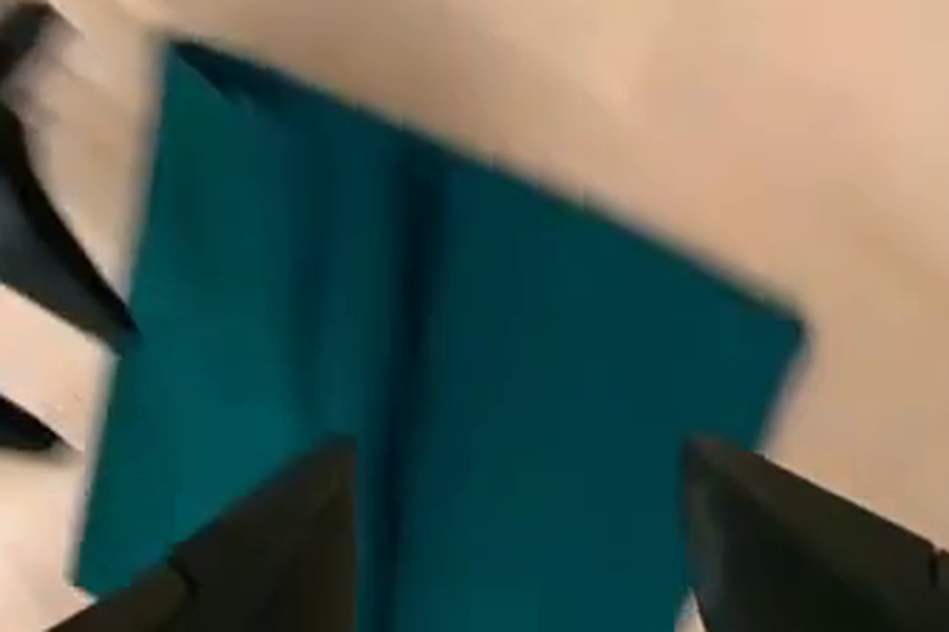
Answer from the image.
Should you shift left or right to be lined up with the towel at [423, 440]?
Left.
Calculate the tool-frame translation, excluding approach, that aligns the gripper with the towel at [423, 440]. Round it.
Left: 2cm, down: 8cm.
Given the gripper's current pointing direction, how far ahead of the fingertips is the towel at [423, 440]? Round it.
17cm.
